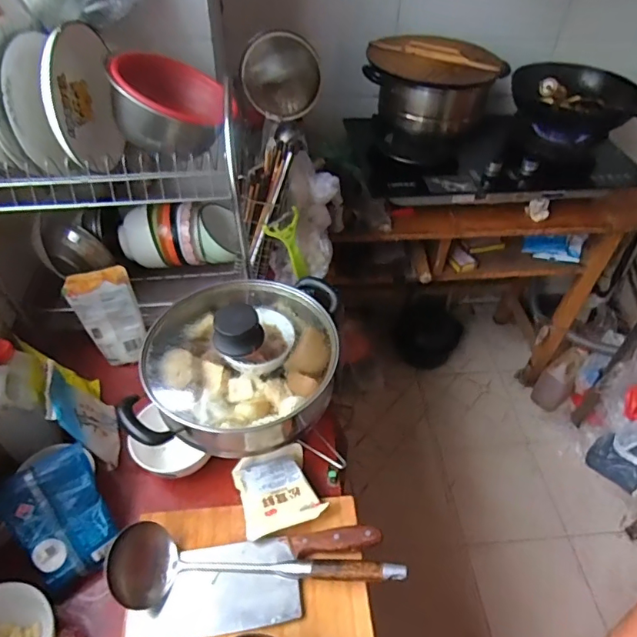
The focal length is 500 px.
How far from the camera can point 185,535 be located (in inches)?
26.58

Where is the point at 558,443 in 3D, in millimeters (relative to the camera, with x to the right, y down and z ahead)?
(758, 394, 1584)

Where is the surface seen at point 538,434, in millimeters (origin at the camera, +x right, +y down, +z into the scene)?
(711, 375, 1627)

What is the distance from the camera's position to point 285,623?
60.3cm

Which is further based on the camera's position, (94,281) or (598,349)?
(598,349)

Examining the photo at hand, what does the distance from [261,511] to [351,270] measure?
851 millimetres

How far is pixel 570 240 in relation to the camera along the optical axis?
1400 mm

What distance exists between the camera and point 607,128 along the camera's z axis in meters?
1.258

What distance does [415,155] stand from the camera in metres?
1.284

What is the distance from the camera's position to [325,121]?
4.726ft

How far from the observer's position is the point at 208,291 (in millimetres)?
793

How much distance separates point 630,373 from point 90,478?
1367 mm

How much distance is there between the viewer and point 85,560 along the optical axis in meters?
0.646

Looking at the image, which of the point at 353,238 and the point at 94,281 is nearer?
the point at 94,281

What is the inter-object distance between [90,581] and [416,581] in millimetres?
916

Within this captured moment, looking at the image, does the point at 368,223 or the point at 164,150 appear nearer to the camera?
the point at 164,150

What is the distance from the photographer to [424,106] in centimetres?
113.3

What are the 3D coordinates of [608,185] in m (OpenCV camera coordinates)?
(0.710, -0.325, 1.232)

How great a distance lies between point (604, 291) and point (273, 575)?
5.481 feet

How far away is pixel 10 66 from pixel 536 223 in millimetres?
1137

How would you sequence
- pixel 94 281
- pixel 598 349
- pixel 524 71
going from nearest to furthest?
pixel 94 281 → pixel 524 71 → pixel 598 349

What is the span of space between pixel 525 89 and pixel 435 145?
329 millimetres

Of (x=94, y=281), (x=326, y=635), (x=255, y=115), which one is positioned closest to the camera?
(x=326, y=635)
